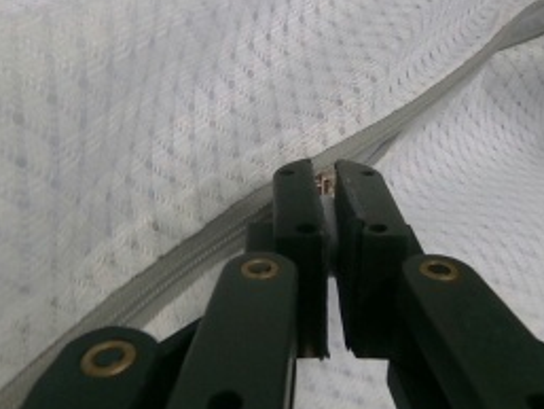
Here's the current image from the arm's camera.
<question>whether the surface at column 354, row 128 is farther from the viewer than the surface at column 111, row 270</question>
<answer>yes</answer>
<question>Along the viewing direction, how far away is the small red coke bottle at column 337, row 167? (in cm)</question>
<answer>small red coke bottle not visible</answer>
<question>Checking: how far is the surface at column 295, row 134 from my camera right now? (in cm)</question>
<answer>14.5</answer>
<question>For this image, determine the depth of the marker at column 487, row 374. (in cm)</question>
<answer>marker not found</answer>
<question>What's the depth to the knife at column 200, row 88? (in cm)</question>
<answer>not in the image</answer>
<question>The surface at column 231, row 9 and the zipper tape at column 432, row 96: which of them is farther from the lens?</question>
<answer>zipper tape at column 432, row 96</answer>
